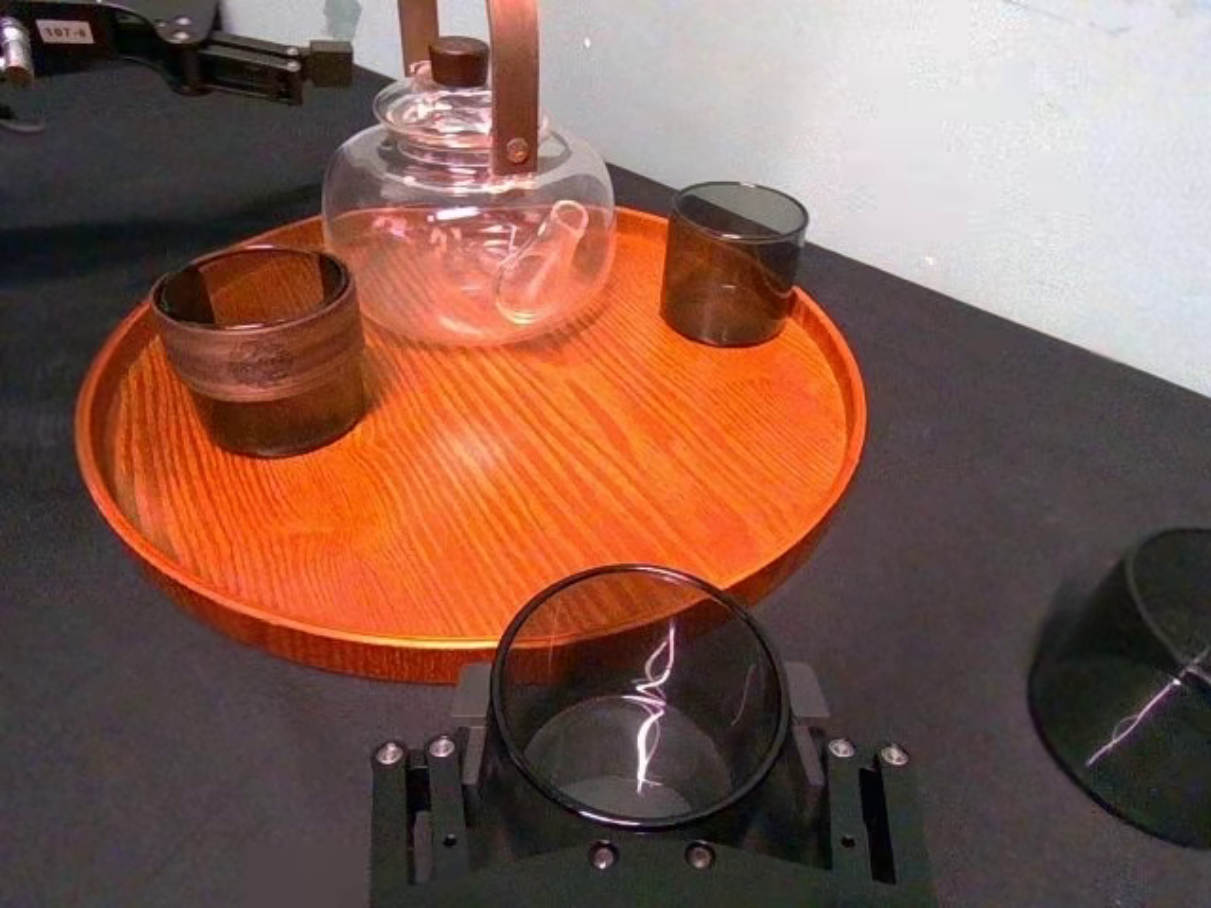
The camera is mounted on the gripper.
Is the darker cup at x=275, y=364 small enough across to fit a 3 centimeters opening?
nope
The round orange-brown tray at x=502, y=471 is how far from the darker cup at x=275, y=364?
roughly 9.0 centimeters
